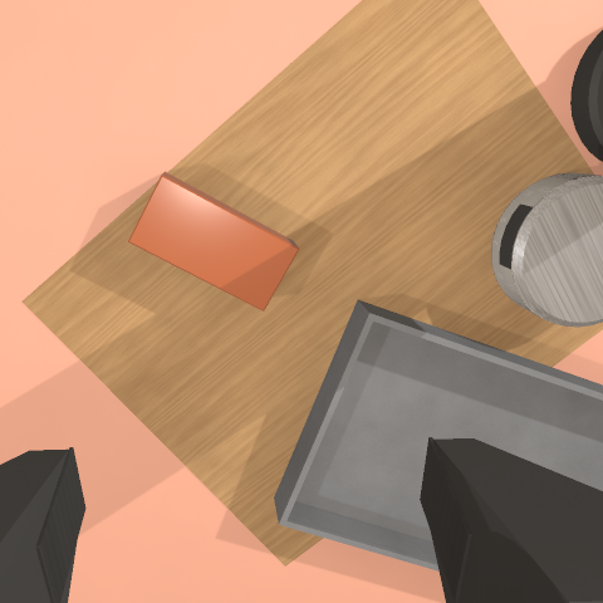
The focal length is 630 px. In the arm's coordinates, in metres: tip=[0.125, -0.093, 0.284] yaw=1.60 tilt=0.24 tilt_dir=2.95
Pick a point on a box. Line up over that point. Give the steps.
Box: at (214, 241)
Going straight down, the gripper lands at: (221, 243)
Offset right in the picture: about -0.004 m
Offset up in the picture: about 0.001 m
Picture right, in the arm's axes = (cos(yaw), sin(yaw)) = (cos(1.60), sin(1.60)) = (-0.029, 1.000)
Picture up, in the arm's axes = (-sin(yaw), cos(yaw)) = (-1.000, -0.029)
Move = offset right * picture right + offset up * picture up = -0.004 * (-0.029, 1.000) + 0.001 * (-1.000, -0.029) = (-0.001, -0.004) m
Goal = tip + move = (0.125, -0.093) + (-0.001, -0.004) = (0.124, -0.097) m
Distance to move = sqrt((-0.001)^2 + (-0.004)^2) = 0.004 m
Already lined up (within 0.02 m)? 0.004 < 0.02, so yes
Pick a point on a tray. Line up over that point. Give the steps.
Tray: at (439, 402)
Going straight down, the gripper lands at: (221, 243)
Offset right in the picture: about 0.134 m
Offset up in the picture: about -0.112 m
Picture right, in the arm's axes = (cos(yaw), sin(yaw)) = (cos(1.60), sin(1.60)) = (-0.029, 1.000)
Picture up, in the arm's axes = (-sin(yaw), cos(yaw)) = (-1.000, -0.029)
Move = offset right * picture right + offset up * picture up = 0.134 * (-0.029, 1.000) + (-0.112) * (-1.000, -0.029) = (0.108, 0.137) m
Goal = tip + move = (0.125, -0.093) + (0.108, 0.137) = (0.233, 0.044) m
Distance to move = sqrt(0.108^2 + 0.137^2) = 0.174 m
Already lined up (within 0.02 m)? 0.174 >= 0.02, so no
